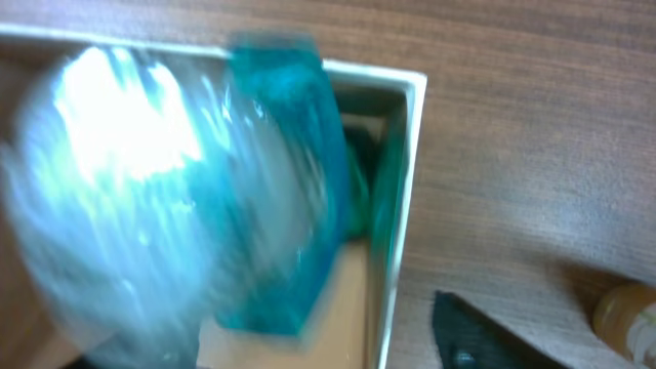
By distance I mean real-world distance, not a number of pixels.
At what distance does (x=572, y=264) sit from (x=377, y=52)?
17.9 centimetres

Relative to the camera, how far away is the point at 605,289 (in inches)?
8.08

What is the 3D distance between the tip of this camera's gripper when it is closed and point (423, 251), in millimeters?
131

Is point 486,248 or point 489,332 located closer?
point 489,332

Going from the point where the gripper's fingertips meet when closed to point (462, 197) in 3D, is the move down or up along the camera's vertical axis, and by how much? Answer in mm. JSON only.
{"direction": "up", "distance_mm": 26}

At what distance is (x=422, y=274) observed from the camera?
0.693ft

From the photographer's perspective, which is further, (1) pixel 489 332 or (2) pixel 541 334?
(2) pixel 541 334

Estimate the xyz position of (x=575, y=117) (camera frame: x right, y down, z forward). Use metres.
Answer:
(0.151, -0.040, 0.198)

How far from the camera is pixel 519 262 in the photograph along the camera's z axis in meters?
0.21

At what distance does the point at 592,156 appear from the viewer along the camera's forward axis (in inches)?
7.84

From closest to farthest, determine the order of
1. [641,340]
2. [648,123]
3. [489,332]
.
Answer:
[489,332] < [641,340] < [648,123]

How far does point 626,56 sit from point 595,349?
0.18 m

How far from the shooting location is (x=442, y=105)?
0.20 metres

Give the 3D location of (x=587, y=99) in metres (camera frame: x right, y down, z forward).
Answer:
(0.157, -0.050, 0.197)

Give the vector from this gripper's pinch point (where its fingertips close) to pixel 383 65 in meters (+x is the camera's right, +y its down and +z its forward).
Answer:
(0.036, -0.107, 0.107)

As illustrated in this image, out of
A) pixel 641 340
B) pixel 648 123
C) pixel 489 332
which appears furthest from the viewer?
pixel 648 123

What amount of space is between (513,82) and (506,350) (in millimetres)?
183

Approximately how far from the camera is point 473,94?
0.20 m

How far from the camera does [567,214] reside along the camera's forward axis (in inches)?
7.98

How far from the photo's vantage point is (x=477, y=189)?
0.672 feet

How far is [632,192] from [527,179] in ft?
0.21

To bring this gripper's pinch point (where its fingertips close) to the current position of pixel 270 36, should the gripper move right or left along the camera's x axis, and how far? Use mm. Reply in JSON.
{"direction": "left", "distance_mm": 34}

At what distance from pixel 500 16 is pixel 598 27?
5.6 centimetres

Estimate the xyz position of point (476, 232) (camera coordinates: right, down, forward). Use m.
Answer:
(0.094, 0.031, 0.207)

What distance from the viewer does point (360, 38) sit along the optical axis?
20.2cm

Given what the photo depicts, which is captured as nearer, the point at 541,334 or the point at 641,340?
the point at 641,340

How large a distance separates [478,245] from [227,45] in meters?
0.20
